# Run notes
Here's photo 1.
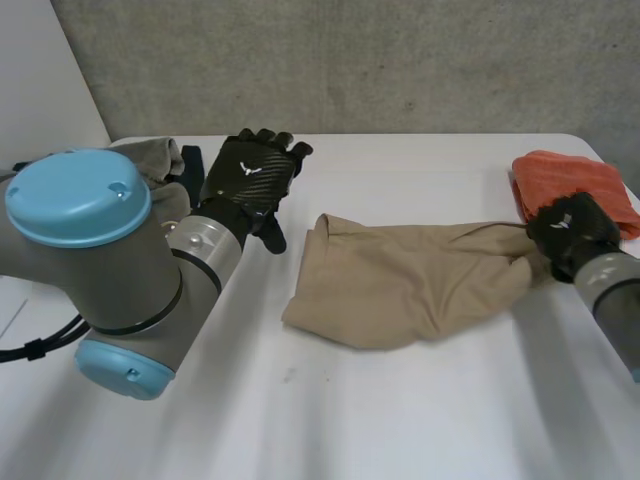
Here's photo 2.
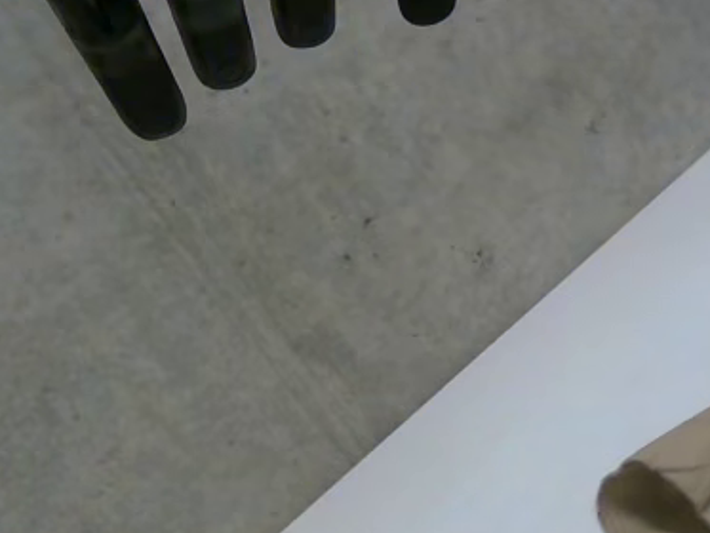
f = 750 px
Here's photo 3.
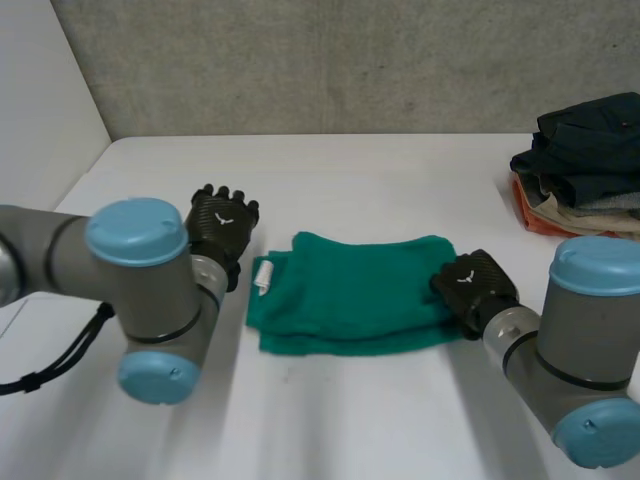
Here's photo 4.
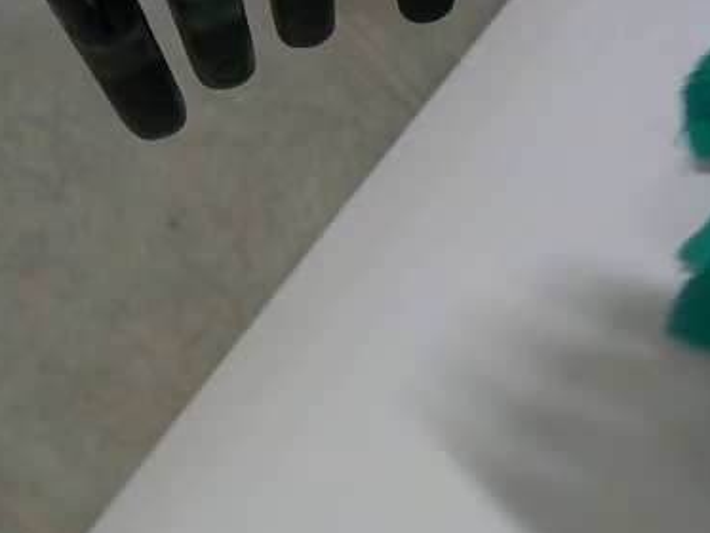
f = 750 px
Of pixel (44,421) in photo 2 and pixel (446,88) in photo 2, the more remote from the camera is pixel (446,88) in photo 2.
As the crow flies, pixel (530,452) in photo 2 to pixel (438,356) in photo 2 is 23.9 cm.
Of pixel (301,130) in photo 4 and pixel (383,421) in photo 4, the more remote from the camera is pixel (301,130) in photo 4.
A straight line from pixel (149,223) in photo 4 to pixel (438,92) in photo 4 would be 26.1 cm long.
